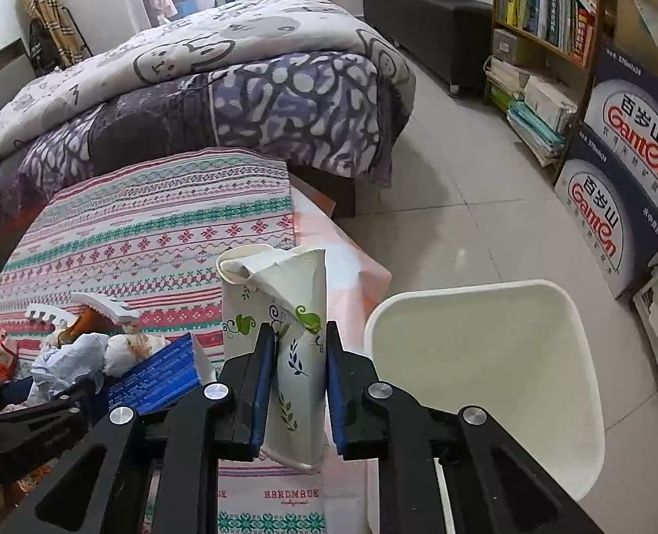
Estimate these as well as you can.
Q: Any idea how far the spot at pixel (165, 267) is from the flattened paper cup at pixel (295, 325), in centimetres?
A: 26.6 cm
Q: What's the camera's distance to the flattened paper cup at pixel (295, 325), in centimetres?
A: 10.5 cm
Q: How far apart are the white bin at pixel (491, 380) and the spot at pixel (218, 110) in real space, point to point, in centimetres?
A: 57.7 cm
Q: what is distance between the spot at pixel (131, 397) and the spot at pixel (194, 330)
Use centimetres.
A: 9.1 cm
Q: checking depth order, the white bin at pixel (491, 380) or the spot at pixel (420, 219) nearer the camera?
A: The white bin at pixel (491, 380)
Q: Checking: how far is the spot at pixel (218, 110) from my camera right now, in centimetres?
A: 43.6 cm
